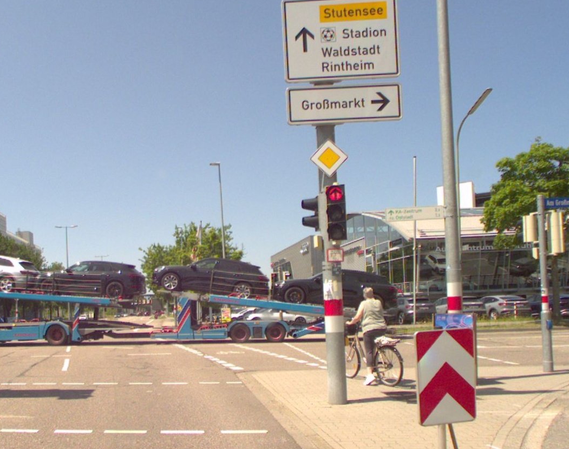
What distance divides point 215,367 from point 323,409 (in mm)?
5170

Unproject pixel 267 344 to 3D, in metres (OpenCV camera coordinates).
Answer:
(-0.71, 4.29, 19.05)

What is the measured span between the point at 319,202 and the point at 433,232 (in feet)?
139

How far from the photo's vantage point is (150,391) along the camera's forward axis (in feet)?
28.4

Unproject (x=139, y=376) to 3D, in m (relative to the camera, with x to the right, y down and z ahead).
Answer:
(-3.09, 3.17, 10.54)

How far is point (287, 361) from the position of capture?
45.0 feet

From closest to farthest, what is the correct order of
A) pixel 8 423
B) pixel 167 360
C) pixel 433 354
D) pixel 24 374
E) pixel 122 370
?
pixel 433 354 < pixel 8 423 < pixel 24 374 < pixel 122 370 < pixel 167 360

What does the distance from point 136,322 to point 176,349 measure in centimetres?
560

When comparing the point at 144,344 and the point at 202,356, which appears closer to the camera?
the point at 202,356

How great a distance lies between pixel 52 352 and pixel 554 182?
823 inches

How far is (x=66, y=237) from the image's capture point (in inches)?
1972

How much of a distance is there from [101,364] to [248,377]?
15.1ft

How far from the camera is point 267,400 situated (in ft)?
26.9

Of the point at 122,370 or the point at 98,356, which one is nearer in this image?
the point at 122,370

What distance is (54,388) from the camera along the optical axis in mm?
8771

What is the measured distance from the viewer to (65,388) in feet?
28.9

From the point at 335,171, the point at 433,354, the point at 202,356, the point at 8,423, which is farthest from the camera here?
the point at 202,356

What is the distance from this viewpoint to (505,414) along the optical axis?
24.4 feet

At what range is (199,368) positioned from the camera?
12176 millimetres

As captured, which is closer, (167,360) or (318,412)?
(318,412)

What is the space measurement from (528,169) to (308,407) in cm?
2080

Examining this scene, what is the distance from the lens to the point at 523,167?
26.2 metres

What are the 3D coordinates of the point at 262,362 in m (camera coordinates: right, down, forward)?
(-0.64, 3.48, 13.34)
